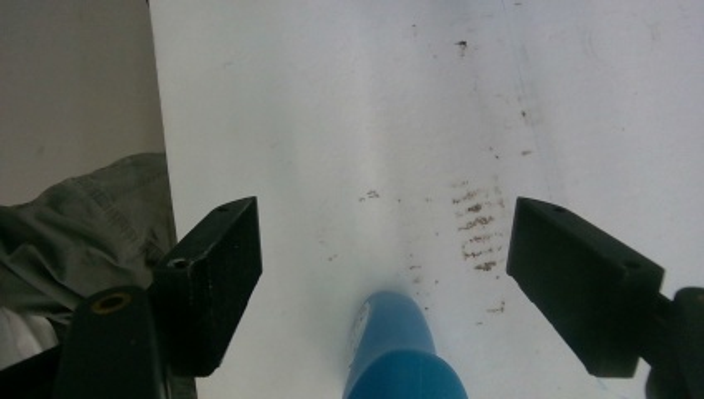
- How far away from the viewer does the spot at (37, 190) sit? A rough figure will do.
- Estimated at 97 centimetres.
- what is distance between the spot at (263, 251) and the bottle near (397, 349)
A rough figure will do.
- My estimate is 17 centimetres.
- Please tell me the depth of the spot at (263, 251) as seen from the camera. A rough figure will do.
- The spot at (263, 251) sits about 28 centimetres away.
